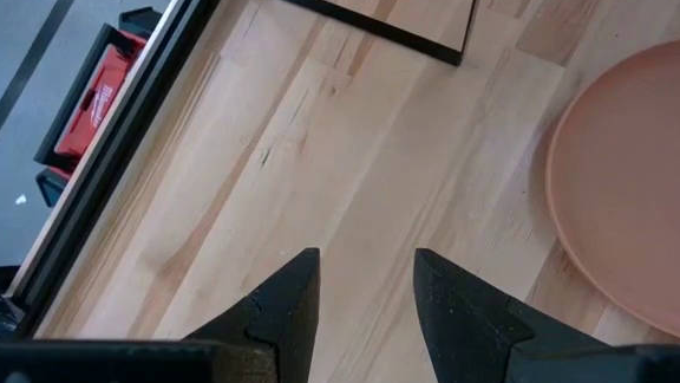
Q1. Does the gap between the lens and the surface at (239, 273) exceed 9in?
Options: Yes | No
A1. Yes

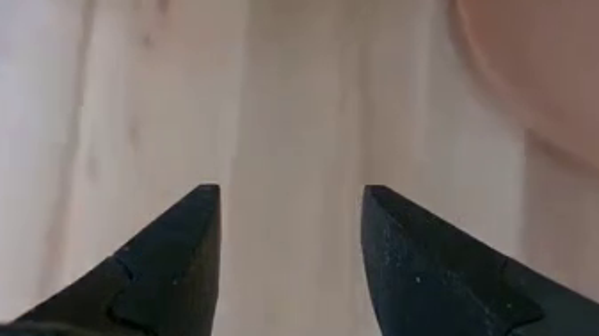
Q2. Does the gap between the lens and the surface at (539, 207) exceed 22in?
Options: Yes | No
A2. No

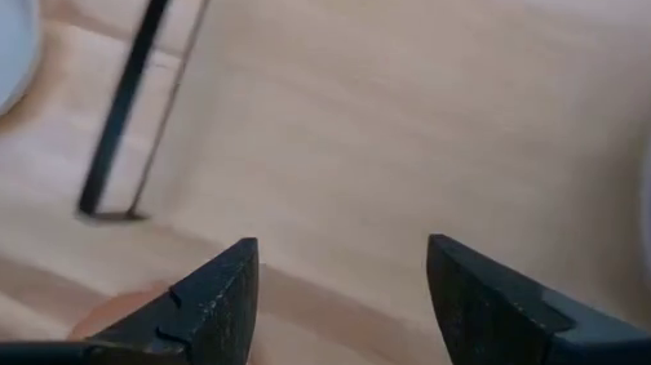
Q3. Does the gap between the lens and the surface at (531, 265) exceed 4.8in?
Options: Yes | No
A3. Yes

